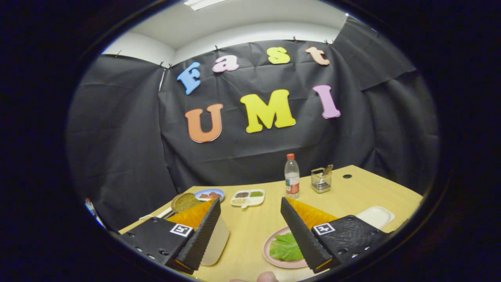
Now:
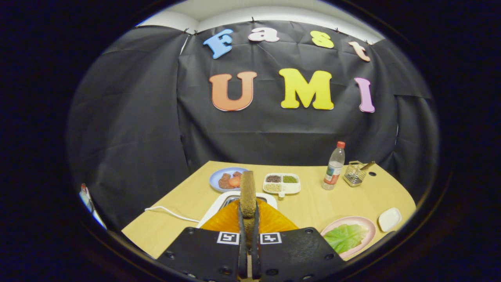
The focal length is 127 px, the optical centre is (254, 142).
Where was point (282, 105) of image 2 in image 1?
[247, 130]
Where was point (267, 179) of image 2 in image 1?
[236, 195]
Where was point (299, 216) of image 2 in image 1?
[258, 223]
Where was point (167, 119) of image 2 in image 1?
[155, 151]
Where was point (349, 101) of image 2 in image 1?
[310, 112]
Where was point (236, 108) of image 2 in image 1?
[209, 139]
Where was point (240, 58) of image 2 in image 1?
[207, 92]
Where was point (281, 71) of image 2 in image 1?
[242, 99]
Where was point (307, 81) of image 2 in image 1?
[266, 103]
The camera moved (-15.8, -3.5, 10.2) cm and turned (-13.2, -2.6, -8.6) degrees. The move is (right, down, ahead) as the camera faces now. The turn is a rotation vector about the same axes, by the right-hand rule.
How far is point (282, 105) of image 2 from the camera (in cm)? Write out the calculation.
Same point in image 1: (247, 130)
Lens distortion: too large to triangulate
Depth ~ 75.2 cm
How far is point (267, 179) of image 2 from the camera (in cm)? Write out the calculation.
Same point in image 1: (236, 195)
Lens distortion: too large to triangulate
Depth ~ 56.1 cm
